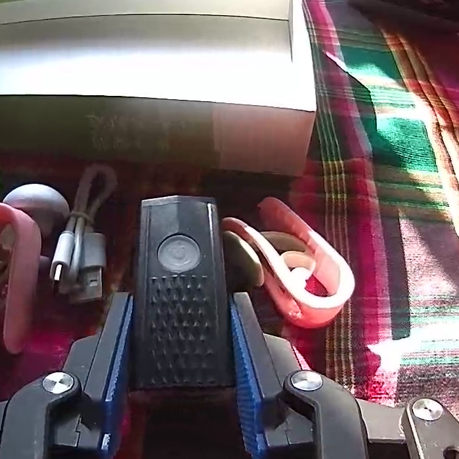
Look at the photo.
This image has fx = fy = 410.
Vertical direction in the photo, the black bike light at [180, 289] to the empty open green-and-white box at [114, 59]: up.
Relative to the empty open green-and-white box at [114, 59], the black bike light at [180, 289] in camera depth is closer.
The direction the empty open green-and-white box at [114, 59] must move sideways to be horizontally centred in the image is right.
